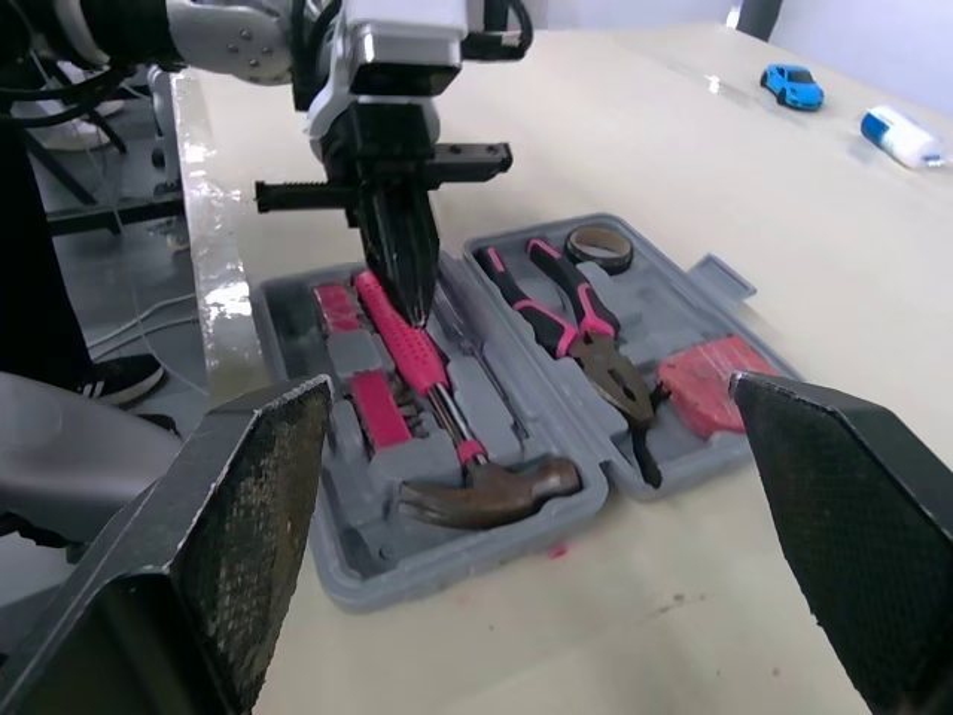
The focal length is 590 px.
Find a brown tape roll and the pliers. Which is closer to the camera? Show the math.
Brown tape roll: pixel (597, 245), depth ≈ 37.8 cm
Pliers: pixel (587, 343), depth ≈ 31.3 cm
Depths: 31.3 < 37.8
Closer to the camera: pliers
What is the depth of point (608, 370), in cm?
29.2
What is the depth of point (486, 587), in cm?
22.3
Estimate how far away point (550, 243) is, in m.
0.374
